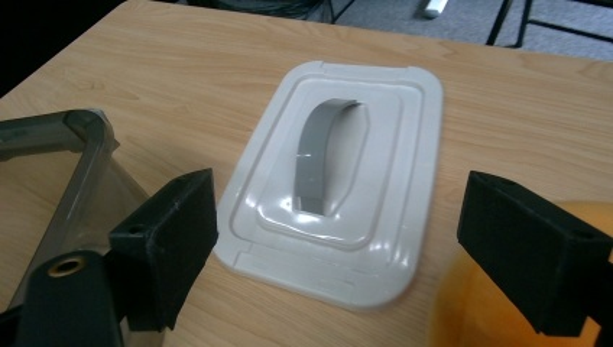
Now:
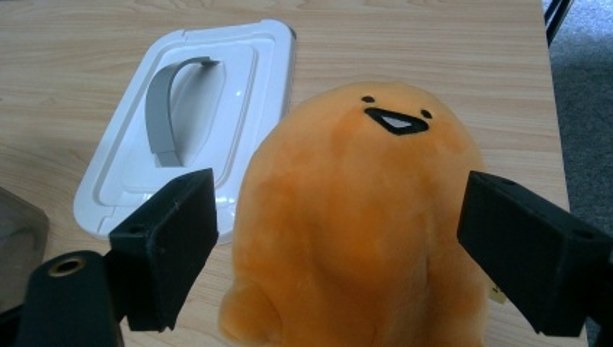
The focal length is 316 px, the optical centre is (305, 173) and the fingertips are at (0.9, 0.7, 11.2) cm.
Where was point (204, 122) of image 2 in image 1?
[346, 169]
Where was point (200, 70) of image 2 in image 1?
[342, 109]
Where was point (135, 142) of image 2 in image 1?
[271, 175]
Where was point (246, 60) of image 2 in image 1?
[391, 108]
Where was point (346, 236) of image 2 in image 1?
out of view
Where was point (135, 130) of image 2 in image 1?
[272, 162]
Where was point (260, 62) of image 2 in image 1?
[406, 114]
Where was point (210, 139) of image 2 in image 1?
[354, 191]
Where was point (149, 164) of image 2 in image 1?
[287, 203]
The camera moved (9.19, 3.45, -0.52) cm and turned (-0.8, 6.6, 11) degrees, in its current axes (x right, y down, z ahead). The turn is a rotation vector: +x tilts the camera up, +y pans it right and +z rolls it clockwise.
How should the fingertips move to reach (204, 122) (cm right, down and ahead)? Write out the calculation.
Same point in image 1: (346, 169)
Lens distortion: small
Corrected for the turn = (346, 169) rotated by (0.8, -6.6, -11) degrees = (308, 160)
Disparity in x = 308 - 204 = 104 px
Pixels from centre = 308 - 305 = 3 px
Depth = (focal length * move right - pixels from centre * move ahead) / disparity = (316 * 9.19 - 3 * (-0.52)) / 104 = (2904.04 - (-1.56)) / 104 = 2905.6 / 104 = 27.9 cm
Right of the camera = (x - centre x) * depth / focal length = (204 - 305) * 27.9 / 316 = -8.9 cm
Down from the camera = (y - centre y) * depth / focal length = (122 - 173) * 27.9 / 316 = -4.5 cm
Offset = (right, down, depth) - fingertips = (-8.9, -4.5, 27.9) - (0.9, 0.7, 11.2) = (-9.8, -5.2, 16.7) cm
Would closing now pinch that exact spot? no
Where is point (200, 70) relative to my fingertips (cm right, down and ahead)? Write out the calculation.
Same point in image 1: (342, 109)
Lens distortion: small
Corrected for the turn = (342, 109) rotated by (0.8, -6.6, -11) degrees = (292, 102)
Disparity in x = 292 - 200 = 92 px
Pixels from centre = 292 - 305 = -13 px
Depth = (focal length * move right - pixels from centre * move ahead) / disparity = (316 * 9.19 - (-13) * (-0.52)) / 92 = (2904.04 - 6.76) / 92 = 2897.28 / 92 = 31.5 cm
Right of the camera ~ -10.6 cm
Down from the camera ~ -10.3 cm
Offset = (right, down, depth) - fingertips = (-10.6, -10.3, 31.5) - (0.9, 0.7, 11.2) = (-11.5, -11.0, 20.3) cm
Would closing now pinch that exact spot? no
